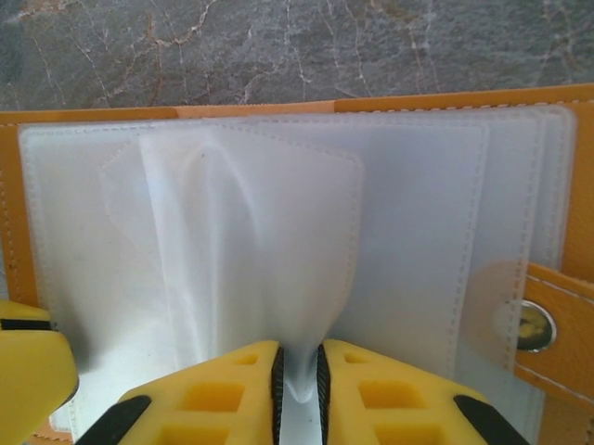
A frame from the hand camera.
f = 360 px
> Of the point at [133, 330] and the point at [311, 200], which sits deeper in the scene? Tell me briefly.
It's the point at [133, 330].
> How far into the scene is the point at [393, 216], counting from the camera? Tell me briefly.
It's roughly 7.7 centimeters from the lens.
> Distance of the point at [467, 17] from the lens? Tell me briefly.
Around 7.3 centimeters.
> Find the distance between the point at [430, 164] and the camera. Tell me briefly.
It's roughly 7.3 centimeters from the lens.
> distance from camera to the point at [556, 42]? Tell me briefly.
Somewhere near 6.8 centimeters.
> From this vantage point, how far off is the point at [419, 99]? Tell me briefly.
Maybe 7.7 centimeters.
> how far is the point at [467, 17] from the point at [419, 99] in real life
Tell me briefly.
Estimated: 1.8 centimeters.
